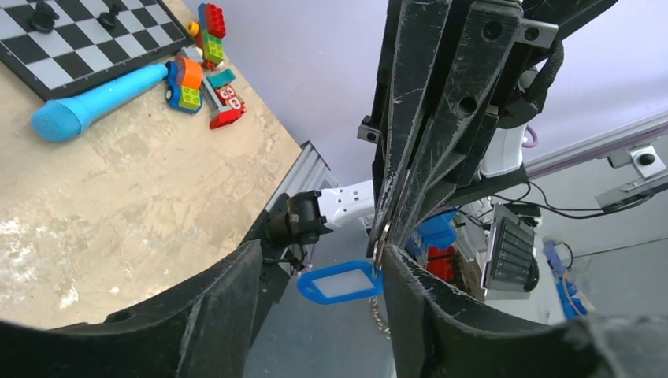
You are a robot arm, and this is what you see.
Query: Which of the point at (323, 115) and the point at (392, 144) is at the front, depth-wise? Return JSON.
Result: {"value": "point at (392, 144)"}
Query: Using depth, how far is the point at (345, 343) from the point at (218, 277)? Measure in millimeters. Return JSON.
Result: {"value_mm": 708}
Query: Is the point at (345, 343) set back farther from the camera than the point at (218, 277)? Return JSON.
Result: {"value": true}
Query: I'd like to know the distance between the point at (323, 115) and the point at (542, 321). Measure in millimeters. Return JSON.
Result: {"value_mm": 2533}
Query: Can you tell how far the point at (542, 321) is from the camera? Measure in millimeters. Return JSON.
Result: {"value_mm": 2480}
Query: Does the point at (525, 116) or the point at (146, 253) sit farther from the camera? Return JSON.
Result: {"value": "point at (146, 253)"}
